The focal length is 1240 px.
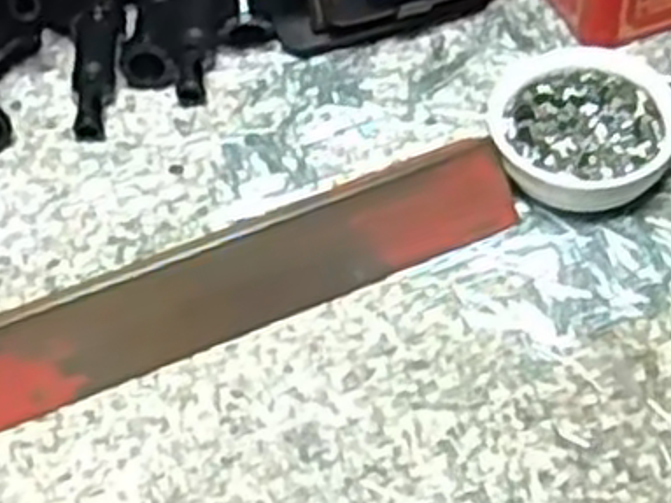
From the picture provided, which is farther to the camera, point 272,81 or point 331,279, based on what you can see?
point 272,81

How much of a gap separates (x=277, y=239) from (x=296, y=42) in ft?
0.423

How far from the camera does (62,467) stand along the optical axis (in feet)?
1.420

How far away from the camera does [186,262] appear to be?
0.452 metres

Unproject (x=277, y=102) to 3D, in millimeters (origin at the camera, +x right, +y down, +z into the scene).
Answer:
(-25, -65, 536)

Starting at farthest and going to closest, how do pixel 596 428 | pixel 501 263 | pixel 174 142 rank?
pixel 174 142 → pixel 501 263 → pixel 596 428

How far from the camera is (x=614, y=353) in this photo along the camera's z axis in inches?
17.50

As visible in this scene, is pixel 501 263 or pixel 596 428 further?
pixel 501 263

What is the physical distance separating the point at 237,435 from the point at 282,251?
0.071 metres

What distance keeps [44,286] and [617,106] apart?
23.9cm

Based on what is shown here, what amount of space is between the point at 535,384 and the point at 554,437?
0.022 meters

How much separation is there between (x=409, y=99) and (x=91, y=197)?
0.460ft

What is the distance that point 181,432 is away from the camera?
438mm

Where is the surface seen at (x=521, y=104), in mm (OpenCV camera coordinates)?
(76, -60, 500)

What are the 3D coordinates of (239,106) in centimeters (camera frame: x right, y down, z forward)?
(-4.2, -6.3, 53.8)

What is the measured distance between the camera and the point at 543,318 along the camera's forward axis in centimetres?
45.5

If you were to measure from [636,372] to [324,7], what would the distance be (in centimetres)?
21.0

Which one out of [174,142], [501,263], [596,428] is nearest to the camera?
[596,428]

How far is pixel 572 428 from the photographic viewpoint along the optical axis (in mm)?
426

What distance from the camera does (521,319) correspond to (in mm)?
456

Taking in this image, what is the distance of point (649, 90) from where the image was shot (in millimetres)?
493

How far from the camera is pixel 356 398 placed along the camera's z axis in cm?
44.1
